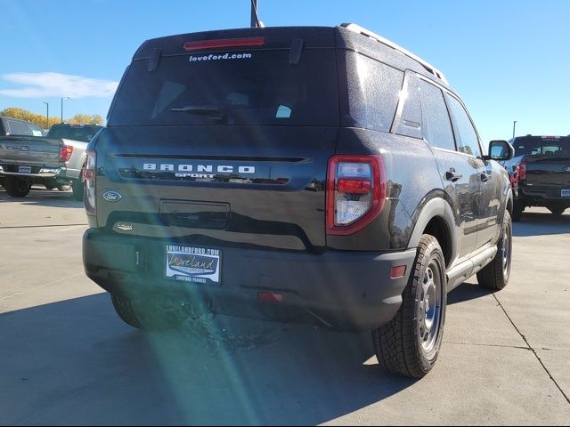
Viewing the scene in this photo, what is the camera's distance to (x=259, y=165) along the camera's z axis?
285 centimetres

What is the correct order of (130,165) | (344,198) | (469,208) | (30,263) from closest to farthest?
(344,198)
(130,165)
(469,208)
(30,263)

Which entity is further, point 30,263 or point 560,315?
point 30,263

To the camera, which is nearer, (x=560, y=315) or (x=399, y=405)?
(x=399, y=405)

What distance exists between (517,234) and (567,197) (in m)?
2.18

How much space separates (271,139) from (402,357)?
1.51 metres

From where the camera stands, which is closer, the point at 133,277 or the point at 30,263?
the point at 133,277

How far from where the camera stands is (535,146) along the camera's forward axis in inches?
534

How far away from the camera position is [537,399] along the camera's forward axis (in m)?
3.07

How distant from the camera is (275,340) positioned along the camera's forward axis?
4000mm

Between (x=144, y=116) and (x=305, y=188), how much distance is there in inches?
51.1

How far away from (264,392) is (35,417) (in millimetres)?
1224

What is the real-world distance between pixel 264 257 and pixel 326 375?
1069 millimetres

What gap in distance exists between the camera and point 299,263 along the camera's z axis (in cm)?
271

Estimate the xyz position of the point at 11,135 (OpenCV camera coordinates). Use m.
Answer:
(-6.95, -1.98, 13.41)

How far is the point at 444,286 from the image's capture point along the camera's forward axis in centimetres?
362

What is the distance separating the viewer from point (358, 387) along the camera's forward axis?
3201 mm

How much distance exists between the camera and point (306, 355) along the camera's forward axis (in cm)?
372

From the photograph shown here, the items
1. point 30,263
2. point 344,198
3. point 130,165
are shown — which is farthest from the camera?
point 30,263

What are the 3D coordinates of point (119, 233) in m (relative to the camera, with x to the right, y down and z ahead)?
(-1.03, 0.12, 3.28)

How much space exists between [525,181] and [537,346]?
358 inches

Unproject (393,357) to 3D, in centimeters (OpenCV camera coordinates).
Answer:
(65, 87, 319)

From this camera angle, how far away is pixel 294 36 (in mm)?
3100
